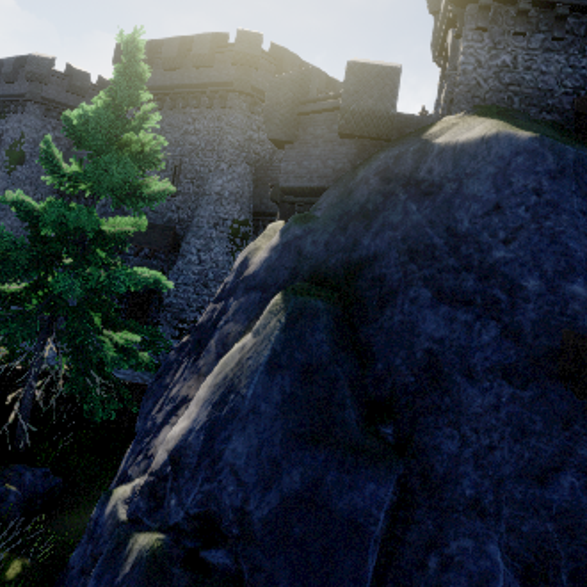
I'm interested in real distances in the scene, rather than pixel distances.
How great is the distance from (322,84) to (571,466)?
2860 cm

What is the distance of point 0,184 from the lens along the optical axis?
142 ft

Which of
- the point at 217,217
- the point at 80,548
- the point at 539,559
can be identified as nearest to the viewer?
the point at 539,559

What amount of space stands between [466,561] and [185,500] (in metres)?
4.20

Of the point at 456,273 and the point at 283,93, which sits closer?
the point at 456,273

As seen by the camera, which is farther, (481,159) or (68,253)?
(68,253)

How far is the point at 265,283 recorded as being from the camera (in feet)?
41.0

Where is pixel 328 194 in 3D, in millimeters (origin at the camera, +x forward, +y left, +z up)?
(13415, -841, 2389)

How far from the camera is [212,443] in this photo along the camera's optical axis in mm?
9763

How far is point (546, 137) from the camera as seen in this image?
10324mm

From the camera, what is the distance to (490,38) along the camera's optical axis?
13.4 m

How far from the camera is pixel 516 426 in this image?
899 centimetres

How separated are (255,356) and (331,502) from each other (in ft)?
8.67

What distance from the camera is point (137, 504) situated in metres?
10.7

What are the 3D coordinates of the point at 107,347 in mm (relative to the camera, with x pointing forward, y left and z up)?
(14318, 4152, -1089)

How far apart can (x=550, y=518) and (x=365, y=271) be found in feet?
17.0

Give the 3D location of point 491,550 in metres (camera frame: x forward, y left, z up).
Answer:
(8.59, -2.89, -3.61)

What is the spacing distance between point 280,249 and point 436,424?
530 centimetres

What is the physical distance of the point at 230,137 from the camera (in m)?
29.7

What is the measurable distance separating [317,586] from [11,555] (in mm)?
7075

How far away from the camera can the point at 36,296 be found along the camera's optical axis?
15.2m

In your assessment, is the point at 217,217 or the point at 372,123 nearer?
the point at 372,123

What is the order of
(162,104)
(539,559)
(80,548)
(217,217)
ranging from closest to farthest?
(539,559) < (80,548) < (217,217) < (162,104)
